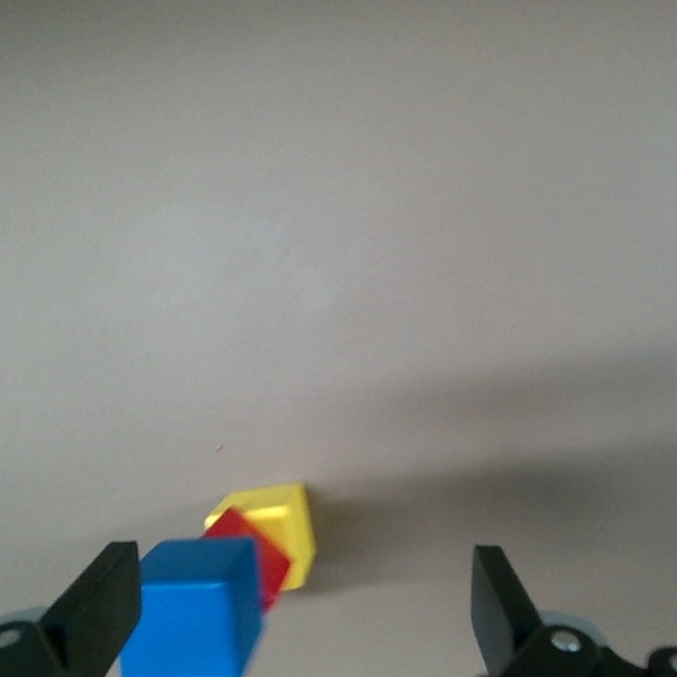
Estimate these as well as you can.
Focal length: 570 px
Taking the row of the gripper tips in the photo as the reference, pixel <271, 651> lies below it.
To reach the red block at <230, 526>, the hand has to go left.
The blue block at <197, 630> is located 8.7 cm from the end effector's fingertips.
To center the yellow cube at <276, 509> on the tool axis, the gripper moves 2.9 cm to the left and 4.6 cm down.
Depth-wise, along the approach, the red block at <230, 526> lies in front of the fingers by 13.2 cm.
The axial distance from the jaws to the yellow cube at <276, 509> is 15.3 cm.
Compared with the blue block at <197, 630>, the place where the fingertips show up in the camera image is higher.
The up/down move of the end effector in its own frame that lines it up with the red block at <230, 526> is 4.7 cm down.
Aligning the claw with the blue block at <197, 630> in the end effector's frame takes 4.8 cm to the left and 5.4 cm down.
